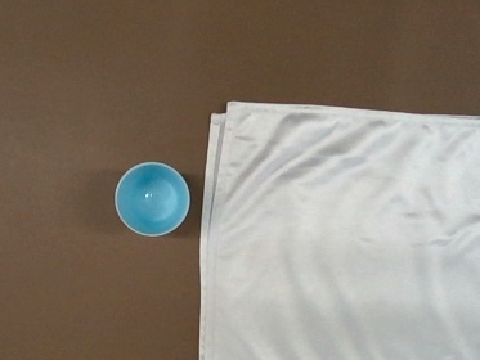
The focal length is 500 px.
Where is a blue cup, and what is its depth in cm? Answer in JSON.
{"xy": [152, 197], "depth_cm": 58.9}
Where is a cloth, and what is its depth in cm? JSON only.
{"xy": [395, 257], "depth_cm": 59.9}
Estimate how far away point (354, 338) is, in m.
0.600
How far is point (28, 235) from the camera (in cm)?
59.7
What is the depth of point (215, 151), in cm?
59.6
